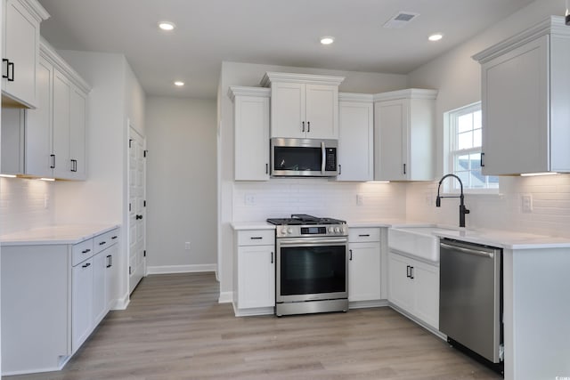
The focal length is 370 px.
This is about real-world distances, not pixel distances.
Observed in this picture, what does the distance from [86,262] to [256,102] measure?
2254 mm

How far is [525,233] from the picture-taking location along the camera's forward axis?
2.98 m

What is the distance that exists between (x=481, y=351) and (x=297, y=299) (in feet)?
5.61

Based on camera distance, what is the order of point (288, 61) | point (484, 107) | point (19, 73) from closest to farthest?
1. point (19, 73)
2. point (484, 107)
3. point (288, 61)

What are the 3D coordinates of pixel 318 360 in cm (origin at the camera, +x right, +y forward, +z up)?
(25, 280, -129)

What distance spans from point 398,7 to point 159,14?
2006 millimetres

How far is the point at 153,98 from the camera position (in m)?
5.80

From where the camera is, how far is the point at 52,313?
265cm

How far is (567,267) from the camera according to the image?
2.46 meters

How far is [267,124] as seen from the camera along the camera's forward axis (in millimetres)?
4062

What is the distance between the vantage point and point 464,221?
3.55m

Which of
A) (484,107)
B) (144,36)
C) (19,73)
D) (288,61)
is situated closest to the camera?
(19,73)

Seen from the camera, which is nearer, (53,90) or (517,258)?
(517,258)

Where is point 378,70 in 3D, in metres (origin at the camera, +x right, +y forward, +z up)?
(1.17, 4.68, 1.50)

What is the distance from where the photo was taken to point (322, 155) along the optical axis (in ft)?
13.4

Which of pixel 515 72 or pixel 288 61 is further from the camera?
pixel 288 61

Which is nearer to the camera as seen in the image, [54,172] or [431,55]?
[54,172]

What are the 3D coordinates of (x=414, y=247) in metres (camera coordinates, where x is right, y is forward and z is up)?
(1.21, 3.47, -0.54)

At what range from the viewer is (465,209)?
11.6 feet

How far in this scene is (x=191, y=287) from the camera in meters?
4.89

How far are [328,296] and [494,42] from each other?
2.89m

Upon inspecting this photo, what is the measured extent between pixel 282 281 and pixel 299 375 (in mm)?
1234

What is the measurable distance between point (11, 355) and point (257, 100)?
9.96 ft
